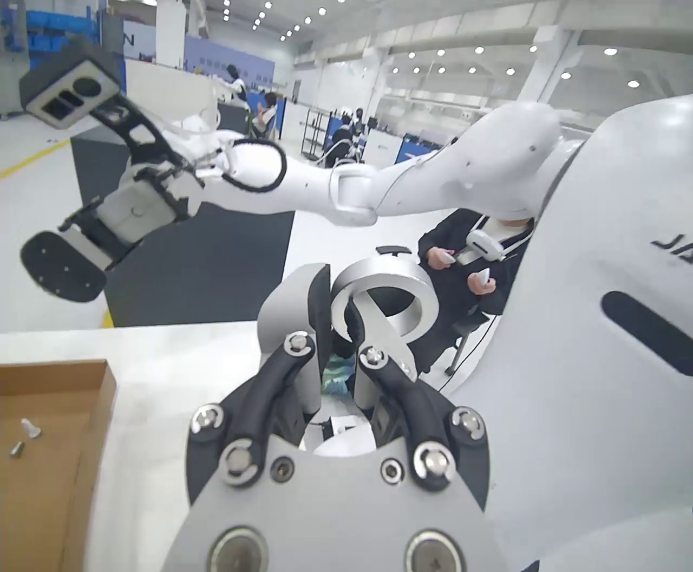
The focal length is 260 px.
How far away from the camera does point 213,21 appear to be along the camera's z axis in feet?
16.817

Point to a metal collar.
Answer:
(385, 304)

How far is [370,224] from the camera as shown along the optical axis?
51.7 cm

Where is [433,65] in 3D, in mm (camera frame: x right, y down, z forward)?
(2203, -5110, 5620)

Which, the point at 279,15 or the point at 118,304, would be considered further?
the point at 279,15

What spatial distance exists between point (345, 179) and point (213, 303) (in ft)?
3.321

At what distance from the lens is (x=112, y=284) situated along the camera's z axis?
1.033 meters

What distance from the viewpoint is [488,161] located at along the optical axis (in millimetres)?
305

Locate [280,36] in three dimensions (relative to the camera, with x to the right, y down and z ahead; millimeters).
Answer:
(-1287, -5738, 5527)

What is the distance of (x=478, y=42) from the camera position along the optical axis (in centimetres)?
486.8

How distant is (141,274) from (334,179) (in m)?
1.007

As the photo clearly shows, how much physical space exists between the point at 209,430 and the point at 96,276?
21.5 centimetres

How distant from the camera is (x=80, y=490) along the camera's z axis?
0.871 feet

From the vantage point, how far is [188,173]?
224 mm

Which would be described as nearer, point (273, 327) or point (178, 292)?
point (273, 327)

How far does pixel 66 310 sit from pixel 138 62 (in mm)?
1342

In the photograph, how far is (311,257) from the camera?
93.84 inches

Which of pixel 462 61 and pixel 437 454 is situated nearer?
pixel 437 454
